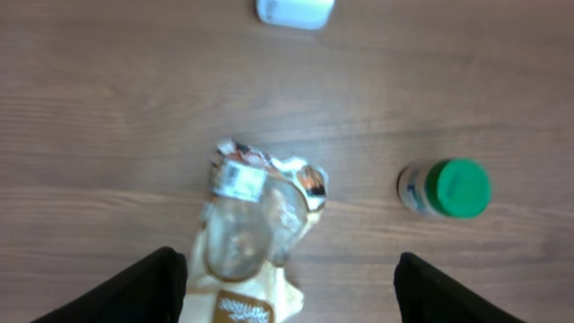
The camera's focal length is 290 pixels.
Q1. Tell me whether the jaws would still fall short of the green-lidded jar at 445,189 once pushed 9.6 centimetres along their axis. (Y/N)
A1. Y

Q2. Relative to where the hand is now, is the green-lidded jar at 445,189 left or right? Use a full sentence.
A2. The side of the gripper that the green-lidded jar at 445,189 is on is the right.

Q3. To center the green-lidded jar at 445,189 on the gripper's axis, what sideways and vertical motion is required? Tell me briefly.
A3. Shift 16.9 centimetres right and 9.1 centimetres down.

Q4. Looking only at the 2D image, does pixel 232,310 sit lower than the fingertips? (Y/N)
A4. Y.

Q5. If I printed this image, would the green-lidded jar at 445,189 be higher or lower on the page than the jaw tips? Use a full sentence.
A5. The green-lidded jar at 445,189 is higher in the image.

